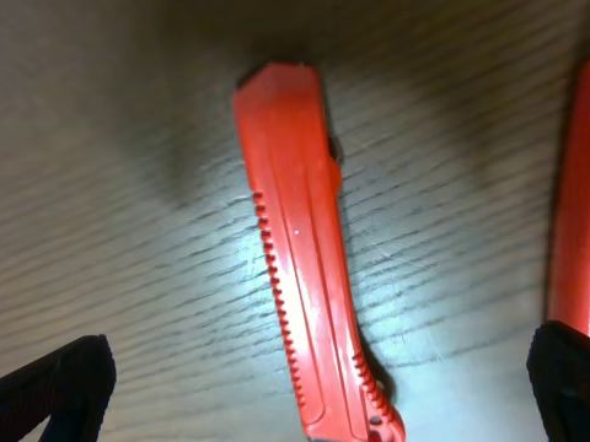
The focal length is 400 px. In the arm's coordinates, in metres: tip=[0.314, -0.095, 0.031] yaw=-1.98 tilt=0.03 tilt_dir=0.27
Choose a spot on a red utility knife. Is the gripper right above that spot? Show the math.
Red utility knife: at (306, 257)
Spot straight below the gripper: (310, 294)
Error right in the image ≈ -0.001 m
Error up in the image ≈ 0.013 m
Image right, in the arm's axes = (cos(yaw), sin(yaw)) = (cos(-1.98), sin(-1.98)) = (-0.398, -0.917)
Image up, in the arm's axes = (-sin(yaw), cos(yaw)) = (0.917, -0.398)
Move = error right × image right + error up × image up = -0.001 × (-0.398, -0.917) + 0.013 × (0.917, -0.398) = (0.012, -0.004) m
Target = tip + move = (0.314, -0.095) + (0.012, -0.004) = (0.326, -0.099) m
Distance to move = √(0.012² + (-0.004)²) = 0.013 m
Lined up (within 0.02 m)? 0.013 < 0.02, so yes
